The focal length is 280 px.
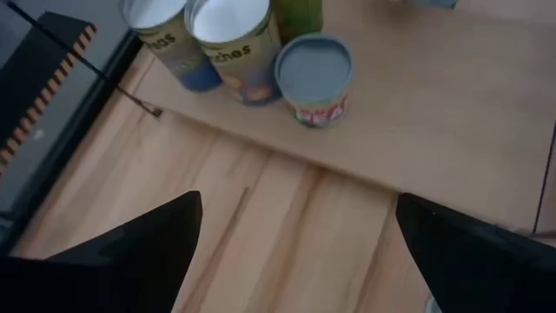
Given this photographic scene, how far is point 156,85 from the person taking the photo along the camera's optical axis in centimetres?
32.5

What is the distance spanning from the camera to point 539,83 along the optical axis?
0.820 feet

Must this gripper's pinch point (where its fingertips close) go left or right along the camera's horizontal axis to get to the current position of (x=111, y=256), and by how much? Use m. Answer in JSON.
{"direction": "left", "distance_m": 0.045}

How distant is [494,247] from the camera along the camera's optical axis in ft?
0.215

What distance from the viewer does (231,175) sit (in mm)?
320

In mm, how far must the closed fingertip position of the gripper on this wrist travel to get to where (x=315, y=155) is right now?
160

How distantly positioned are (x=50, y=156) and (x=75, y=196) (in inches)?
2.48

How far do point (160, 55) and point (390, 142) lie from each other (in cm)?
22.5

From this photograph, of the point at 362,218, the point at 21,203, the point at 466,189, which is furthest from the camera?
the point at 21,203

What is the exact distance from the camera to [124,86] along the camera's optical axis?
38.7 centimetres

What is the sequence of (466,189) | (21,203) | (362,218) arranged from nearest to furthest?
(466,189) < (362,218) < (21,203)

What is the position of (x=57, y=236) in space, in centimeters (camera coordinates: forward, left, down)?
(33.5, 26.7, 9.4)

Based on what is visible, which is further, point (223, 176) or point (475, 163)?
point (223, 176)

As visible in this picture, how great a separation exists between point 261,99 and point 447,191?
0.187 meters

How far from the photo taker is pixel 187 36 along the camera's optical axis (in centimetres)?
23.8

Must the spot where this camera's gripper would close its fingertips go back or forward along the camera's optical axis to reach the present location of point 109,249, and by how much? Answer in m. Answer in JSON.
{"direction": "back", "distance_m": 0.049}

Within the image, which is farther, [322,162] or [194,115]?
[194,115]

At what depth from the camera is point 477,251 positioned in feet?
0.231

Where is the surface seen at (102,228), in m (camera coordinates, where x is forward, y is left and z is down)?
(0.328, 0.208, 0.081)

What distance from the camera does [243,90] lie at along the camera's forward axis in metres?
0.264

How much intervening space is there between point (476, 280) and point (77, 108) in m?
0.449

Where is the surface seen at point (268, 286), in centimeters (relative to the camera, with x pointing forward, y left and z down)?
(28.0, 1.2, 12.7)

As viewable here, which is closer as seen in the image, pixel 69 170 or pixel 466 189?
pixel 466 189

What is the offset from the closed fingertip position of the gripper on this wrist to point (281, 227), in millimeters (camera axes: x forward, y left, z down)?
(185, 9, 52)

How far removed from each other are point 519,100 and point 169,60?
1.045 ft

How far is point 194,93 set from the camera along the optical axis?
313 millimetres

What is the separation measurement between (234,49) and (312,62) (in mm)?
67
